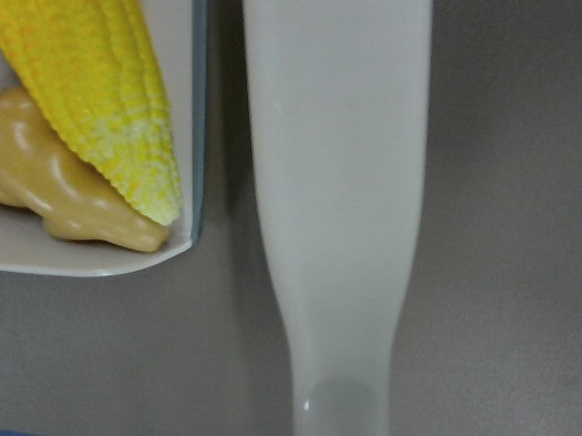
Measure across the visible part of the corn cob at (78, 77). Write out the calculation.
Real size ≈ 4.3 cm
Edges: (36, 103), (148, 35)
Apparent size = √((148 - 36)² + (103 - 35)²) = 131 px
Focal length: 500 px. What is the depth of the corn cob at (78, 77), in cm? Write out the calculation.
Depth = focal length × real size / apparent size = 500 × 4.3 / 131 = 16.4 cm
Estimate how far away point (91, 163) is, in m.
0.177
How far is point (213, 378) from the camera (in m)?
0.236
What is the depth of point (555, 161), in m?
0.180
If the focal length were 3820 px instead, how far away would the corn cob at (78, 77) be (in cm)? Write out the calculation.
Depth = focal length × real size / apparent size = 3820 × 4.3 / 131 = 125.4 cm
